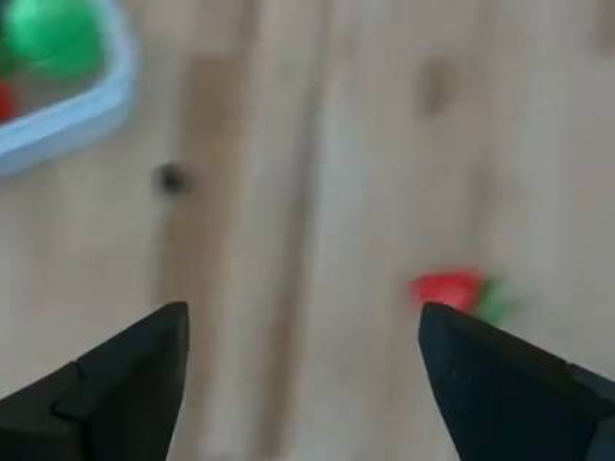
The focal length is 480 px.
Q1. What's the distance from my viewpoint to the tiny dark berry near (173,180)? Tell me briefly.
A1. I'd estimate 26.6 cm.

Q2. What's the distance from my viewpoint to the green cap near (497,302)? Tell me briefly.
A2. I'd estimate 26.8 cm.

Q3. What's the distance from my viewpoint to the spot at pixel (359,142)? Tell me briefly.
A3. I'd estimate 27.8 cm.

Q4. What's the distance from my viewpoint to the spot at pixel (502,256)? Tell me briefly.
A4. I'd estimate 27.2 cm.

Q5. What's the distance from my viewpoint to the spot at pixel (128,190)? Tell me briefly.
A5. I'd estimate 26.4 cm.

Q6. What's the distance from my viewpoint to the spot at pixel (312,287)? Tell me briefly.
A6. I'd estimate 26.3 cm.

